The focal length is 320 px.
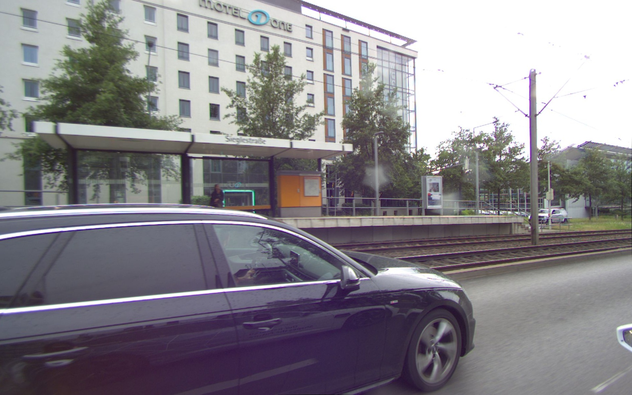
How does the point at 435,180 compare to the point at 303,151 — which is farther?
the point at 435,180

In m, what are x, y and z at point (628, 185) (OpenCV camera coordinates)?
(56.96, -2.57, 59.50)

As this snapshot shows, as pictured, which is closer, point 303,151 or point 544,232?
point 303,151

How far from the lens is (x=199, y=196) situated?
28.6 m

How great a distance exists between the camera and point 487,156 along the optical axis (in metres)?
38.8

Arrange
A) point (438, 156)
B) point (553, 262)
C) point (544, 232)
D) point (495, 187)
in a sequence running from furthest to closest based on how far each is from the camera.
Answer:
point (495, 187) → point (438, 156) → point (544, 232) → point (553, 262)

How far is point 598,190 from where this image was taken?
5355 cm

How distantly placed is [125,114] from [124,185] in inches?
354

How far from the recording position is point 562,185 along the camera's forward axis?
144ft

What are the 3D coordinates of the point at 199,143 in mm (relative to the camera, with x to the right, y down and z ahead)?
(-4169, -1908, 11380)

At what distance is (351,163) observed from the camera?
30.6 m

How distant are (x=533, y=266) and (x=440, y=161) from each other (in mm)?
30640

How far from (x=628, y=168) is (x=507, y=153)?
3927 cm

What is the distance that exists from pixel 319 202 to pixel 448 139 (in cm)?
2759

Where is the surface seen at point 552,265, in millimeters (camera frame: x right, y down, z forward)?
(5632, 1513, 7792)

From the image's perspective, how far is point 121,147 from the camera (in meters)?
11.7

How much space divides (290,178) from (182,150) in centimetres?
458

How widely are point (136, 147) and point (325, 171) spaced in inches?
952

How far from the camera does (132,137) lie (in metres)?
10.1

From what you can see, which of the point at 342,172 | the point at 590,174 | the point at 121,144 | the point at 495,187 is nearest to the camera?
the point at 121,144

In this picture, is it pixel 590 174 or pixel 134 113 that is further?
pixel 590 174

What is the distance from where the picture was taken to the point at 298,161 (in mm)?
29206

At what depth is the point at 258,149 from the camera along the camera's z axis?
42.4ft
